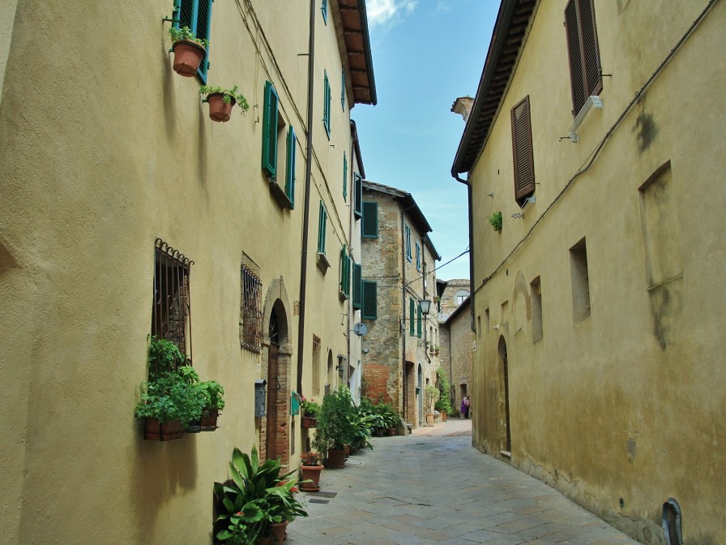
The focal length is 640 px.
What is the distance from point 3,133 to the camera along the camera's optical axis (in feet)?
7.69

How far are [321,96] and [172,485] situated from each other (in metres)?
8.36

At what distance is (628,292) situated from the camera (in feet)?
18.8

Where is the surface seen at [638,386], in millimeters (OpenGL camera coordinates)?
(2340, -966, -5475)

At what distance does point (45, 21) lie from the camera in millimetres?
2636

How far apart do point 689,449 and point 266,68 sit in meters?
5.44

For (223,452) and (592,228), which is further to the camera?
(592,228)

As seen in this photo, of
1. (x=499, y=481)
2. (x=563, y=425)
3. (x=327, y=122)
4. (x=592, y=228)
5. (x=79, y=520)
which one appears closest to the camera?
(x=79, y=520)

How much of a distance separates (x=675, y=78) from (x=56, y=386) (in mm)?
4576

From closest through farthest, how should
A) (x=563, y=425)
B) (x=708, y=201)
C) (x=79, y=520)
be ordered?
(x=79, y=520) < (x=708, y=201) < (x=563, y=425)

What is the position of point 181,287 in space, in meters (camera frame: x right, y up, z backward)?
(-1.25, -0.10, -4.35)

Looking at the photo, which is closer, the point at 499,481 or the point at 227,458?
the point at 227,458

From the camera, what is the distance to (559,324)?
810 cm

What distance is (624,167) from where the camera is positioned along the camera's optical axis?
5.75 m

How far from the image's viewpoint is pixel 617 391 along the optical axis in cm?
599

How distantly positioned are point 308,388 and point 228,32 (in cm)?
587

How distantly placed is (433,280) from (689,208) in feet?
86.4

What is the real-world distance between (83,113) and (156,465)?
2.07 metres

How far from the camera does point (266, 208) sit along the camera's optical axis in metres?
7.05

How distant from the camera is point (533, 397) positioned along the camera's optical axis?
9.53 m

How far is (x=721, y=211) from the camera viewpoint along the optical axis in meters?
4.14

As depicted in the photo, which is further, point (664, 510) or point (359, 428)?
point (359, 428)

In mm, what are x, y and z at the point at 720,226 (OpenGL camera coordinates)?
(2292, 293, -4145)
